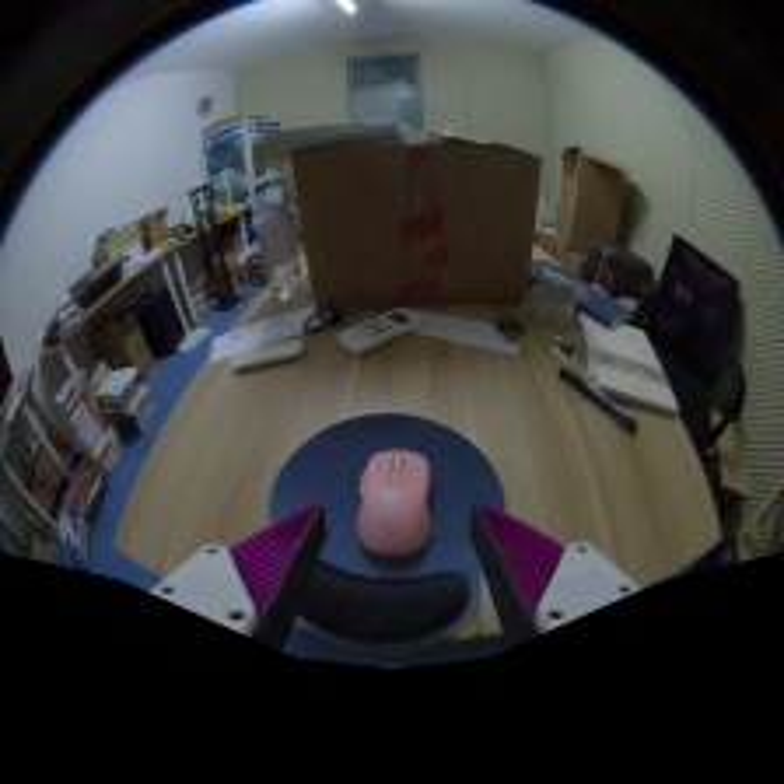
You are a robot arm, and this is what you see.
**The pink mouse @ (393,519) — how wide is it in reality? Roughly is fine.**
about 52 millimeters

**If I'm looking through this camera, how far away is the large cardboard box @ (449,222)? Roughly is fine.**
about 445 millimeters

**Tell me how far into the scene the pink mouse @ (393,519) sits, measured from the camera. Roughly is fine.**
about 229 millimeters

